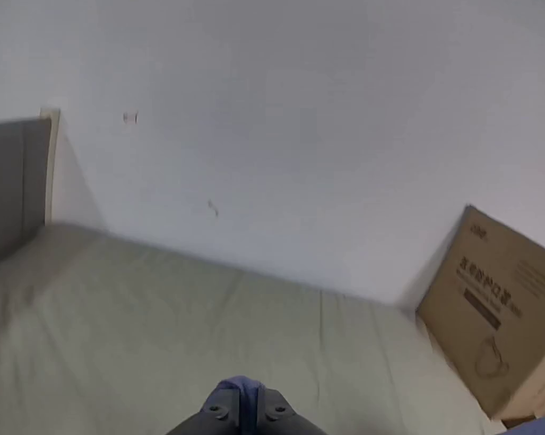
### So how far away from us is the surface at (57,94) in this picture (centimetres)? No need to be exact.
78 centimetres

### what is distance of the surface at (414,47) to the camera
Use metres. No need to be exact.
0.86 metres

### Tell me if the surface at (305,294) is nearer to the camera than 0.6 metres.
no

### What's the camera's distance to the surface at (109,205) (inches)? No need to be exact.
36 inches

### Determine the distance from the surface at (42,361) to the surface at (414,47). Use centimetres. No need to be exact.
131 centimetres

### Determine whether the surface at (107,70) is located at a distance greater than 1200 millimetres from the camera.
no

